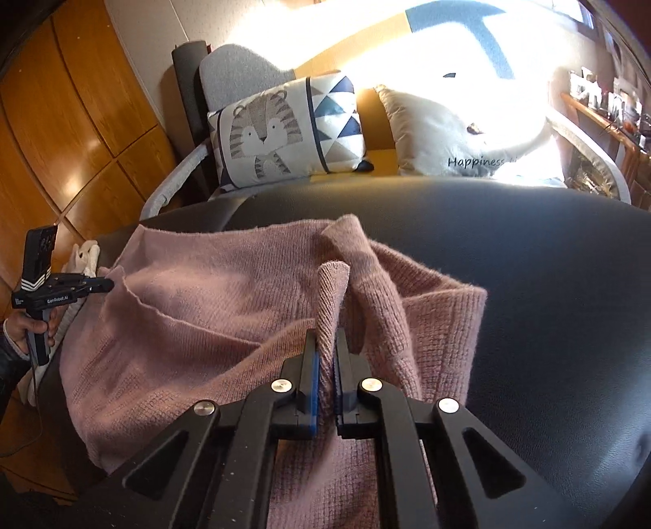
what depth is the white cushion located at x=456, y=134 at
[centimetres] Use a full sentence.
Looking through the camera, the white cushion located at x=456, y=134 is about 47.6 centimetres away.
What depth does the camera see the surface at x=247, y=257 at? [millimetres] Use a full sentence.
Relative to the camera, the surface at x=247, y=257 sits at a depth of 214 millimetres.
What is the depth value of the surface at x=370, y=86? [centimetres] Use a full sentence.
Looking through the camera, the surface at x=370, y=86 is about 59.8 centimetres away.
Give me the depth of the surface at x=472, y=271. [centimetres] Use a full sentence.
Measured from the camera, the surface at x=472, y=271 is 18.4 centimetres away.
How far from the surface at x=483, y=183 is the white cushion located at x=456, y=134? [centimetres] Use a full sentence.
The 3D distance between the white cushion located at x=456, y=134 and the surface at x=483, y=183 comes to 34.6 centimetres.
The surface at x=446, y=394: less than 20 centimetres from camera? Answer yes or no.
yes
